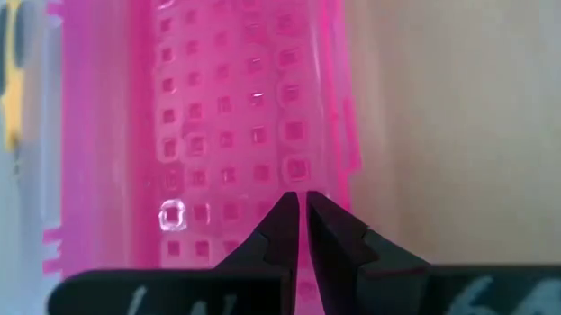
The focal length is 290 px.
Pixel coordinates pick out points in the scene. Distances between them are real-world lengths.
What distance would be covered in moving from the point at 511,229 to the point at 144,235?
16.1 centimetres

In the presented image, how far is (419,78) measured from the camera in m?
0.116

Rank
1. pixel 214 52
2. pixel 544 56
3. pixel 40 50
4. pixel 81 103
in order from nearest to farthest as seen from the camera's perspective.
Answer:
1. pixel 544 56
2. pixel 214 52
3. pixel 81 103
4. pixel 40 50

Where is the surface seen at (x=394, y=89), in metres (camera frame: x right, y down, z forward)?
(0.047, -0.028, 0.119)

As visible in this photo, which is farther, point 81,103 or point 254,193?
point 81,103

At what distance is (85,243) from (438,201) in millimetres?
187

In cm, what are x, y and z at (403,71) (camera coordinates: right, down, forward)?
(5.0, -3.5, 11.8)

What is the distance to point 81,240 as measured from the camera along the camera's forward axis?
0.557 feet

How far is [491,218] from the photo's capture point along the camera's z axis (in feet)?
0.342

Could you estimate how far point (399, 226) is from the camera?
0.376 ft

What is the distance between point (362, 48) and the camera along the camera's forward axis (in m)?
0.124

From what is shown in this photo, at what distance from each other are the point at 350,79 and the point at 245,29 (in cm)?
5.6

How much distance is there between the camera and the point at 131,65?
0.532 ft

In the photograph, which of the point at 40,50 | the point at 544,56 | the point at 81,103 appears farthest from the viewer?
the point at 40,50

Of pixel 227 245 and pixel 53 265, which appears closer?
pixel 227 245

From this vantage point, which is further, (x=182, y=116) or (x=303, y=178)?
(x=182, y=116)

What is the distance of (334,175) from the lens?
0.123 meters

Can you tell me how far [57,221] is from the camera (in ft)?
0.591

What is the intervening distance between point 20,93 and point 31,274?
12.6 centimetres

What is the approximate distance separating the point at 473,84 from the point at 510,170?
0.034 m

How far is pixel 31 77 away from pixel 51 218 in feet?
0.330

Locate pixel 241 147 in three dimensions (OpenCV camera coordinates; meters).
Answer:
(-0.018, -0.005, 0.134)

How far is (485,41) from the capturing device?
0.356 feet
